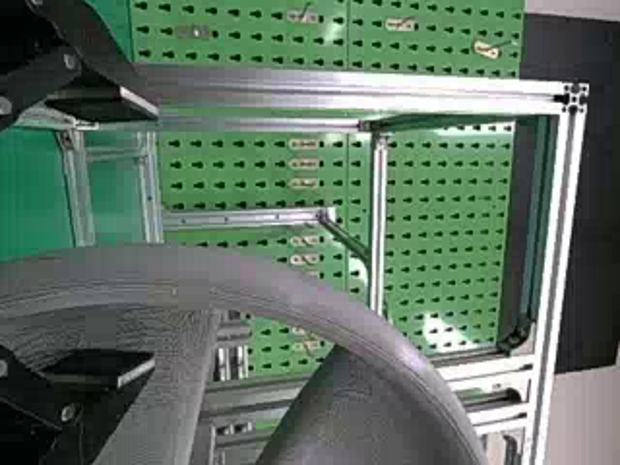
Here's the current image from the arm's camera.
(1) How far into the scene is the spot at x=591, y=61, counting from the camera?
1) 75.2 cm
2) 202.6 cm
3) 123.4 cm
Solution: 3)
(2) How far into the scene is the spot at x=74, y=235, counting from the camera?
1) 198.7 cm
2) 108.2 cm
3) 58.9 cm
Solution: 3)
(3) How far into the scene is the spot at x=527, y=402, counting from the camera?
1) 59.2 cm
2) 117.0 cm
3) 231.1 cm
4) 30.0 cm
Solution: 4)
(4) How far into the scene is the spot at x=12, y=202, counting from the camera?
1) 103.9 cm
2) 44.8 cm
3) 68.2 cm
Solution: 2)
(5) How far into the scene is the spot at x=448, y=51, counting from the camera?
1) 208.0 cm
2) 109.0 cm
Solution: 2)
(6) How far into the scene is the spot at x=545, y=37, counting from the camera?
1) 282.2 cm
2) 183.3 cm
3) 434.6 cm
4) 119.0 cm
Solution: 4)
